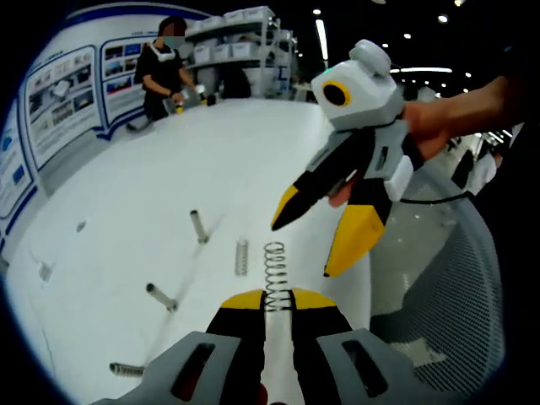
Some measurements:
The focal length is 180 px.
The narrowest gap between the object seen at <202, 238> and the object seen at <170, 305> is 10 cm.
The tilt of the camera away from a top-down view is 50 degrees.
